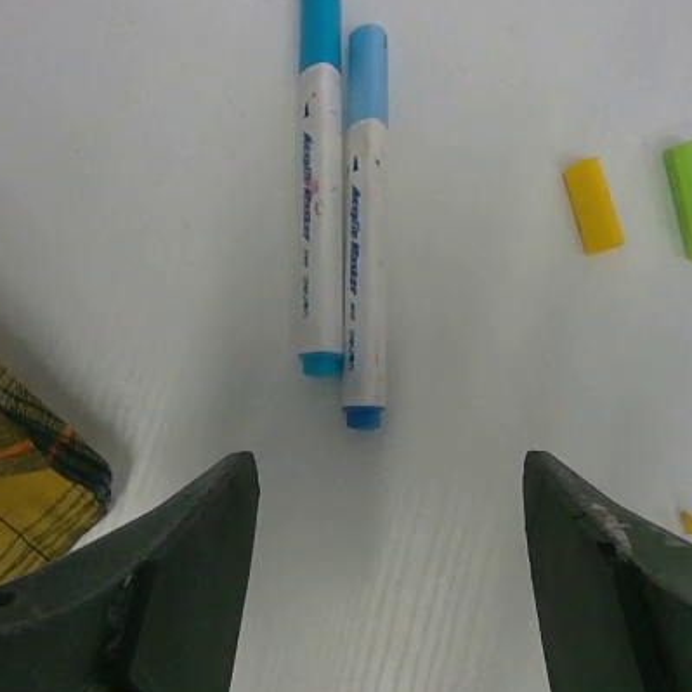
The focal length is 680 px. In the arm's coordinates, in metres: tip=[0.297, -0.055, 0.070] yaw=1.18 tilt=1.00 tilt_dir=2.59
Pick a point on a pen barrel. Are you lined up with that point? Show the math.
Pen barrel: at (321, 82)
Going straight down, the gripper lands at: (343, 463)
Offset right in the picture ≈ -0.009 m
Offset up in the picture ≈ 0.112 m
Picture right, in the arm's axes = (cos(yaw), sin(yaw)) = (cos(1.18), sin(1.18)) = (0.381, 0.925)
Picture up, in the arm's axes = (-sin(yaw), cos(yaw)) = (-0.925, 0.381)
Move = offset right × picture right + offset up × picture up = -0.009 × (0.381, 0.925) + 0.112 × (-0.925, 0.381) = (-0.107, 0.034) m
Target = tip + move = (0.297, -0.055) + (-0.107, 0.034) = (0.190, -0.021) m
Distance to move = √((-0.107)² + 0.034²) = 0.112 m
Lined up (within 0.02 m)? 0.112 ≥ 0.02, so no
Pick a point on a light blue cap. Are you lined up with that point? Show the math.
Light blue cap: at (366, 91)
Going straight down, the gripper lands at: (343, 463)
Offset right in the picture ≈ 0.004 m
Offset up in the picture ≈ 0.111 m
Picture right, in the arm's axes = (cos(yaw), sin(yaw)) = (cos(1.18), sin(1.18)) = (0.381, 0.925)
Picture up, in the arm's axes = (-sin(yaw), cos(yaw)) = (-0.925, 0.381)
Move = offset right × picture right + offset up × picture up = 0.004 × (0.381, 0.925) + 0.111 × (-0.925, 0.381) = (-0.101, 0.046) m
Target = tip + move = (0.297, -0.055) + (-0.101, 0.046) = (0.196, -0.009) m
Distance to move = √((-0.101)² + 0.046²) = 0.111 m
Lined up (within 0.02 m)? 0.111 ≥ 0.02, so no
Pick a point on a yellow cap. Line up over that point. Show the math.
Yellow cap: at (587, 186)
Going straight down, the gripper lands at: (343, 463)
Offset right in the picture ≈ 0.079 m
Offset up in the picture ≈ 0.090 m
Picture right, in the arm's axes = (cos(yaw), sin(yaw)) = (cos(1.18), sin(1.18)) = (0.381, 0.925)
Picture up, in the arm's axes = (-sin(yaw), cos(yaw)) = (-0.925, 0.381)
Move = offset right × picture right + offset up × picture up = 0.079 × (0.381, 0.925) + 0.090 × (-0.925, 0.381) = (-0.053, 0.107) m
Target = tip + move = (0.297, -0.055) + (-0.053, 0.107) = (0.244, 0.052) m
Distance to move = √((-0.053)² + 0.107²) = 0.119 m
Already lined up (within 0.02 m)? 0.119 ≥ 0.02, so no
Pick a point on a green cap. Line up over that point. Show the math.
Green cap: at (687, 165)
Going straight down, the gripper lands at: (343, 463)
Offset right in the picture ≈ 0.117 m
Offset up in the picture ≈ 0.100 m
Picture right, in the arm's axes = (cos(yaw), sin(yaw)) = (cos(1.18), sin(1.18)) = (0.381, 0.925)
Picture up, in the arm's axes = (-sin(yaw), cos(yaw)) = (-0.925, 0.381)
Move = offset right × picture right + offset up × picture up = 0.117 × (0.381, 0.925) + 0.100 × (-0.925, 0.381) = (-0.048, 0.146) m
Target = tip + move = (0.297, -0.055) + (-0.048, 0.146) = (0.249, 0.091) m
Distance to move = √((-0.048)² + 0.146²) = 0.154 m
Already lined up (within 0.02 m)? 0.154 ≥ 0.02, so no
